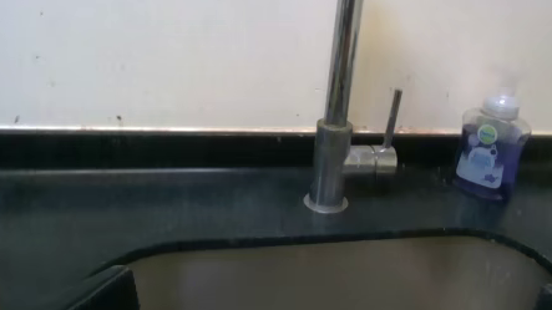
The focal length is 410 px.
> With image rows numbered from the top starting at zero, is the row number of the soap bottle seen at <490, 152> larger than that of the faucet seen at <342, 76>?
Yes
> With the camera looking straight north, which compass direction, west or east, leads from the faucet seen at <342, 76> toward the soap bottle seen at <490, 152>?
East
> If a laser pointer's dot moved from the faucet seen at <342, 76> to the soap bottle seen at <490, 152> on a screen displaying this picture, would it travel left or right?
Right
